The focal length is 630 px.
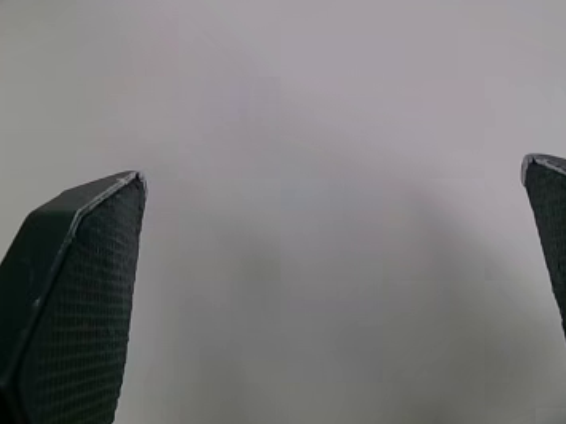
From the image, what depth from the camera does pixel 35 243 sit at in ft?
0.23

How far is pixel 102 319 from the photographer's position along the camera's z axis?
8.0 cm

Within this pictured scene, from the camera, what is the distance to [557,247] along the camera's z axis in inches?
3.71

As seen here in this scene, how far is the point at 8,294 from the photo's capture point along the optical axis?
65 mm

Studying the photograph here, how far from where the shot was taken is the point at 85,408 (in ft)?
0.24

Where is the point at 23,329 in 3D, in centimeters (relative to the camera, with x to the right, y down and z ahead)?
(-2.5, 1.1, 6.2)

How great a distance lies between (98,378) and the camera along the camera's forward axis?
78 mm

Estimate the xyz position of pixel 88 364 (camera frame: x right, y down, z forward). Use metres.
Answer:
(-0.023, 0.018, 0.075)

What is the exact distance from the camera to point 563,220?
9.1 cm

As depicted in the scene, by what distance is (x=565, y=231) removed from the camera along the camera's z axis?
0.09 m

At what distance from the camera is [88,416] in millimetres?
75
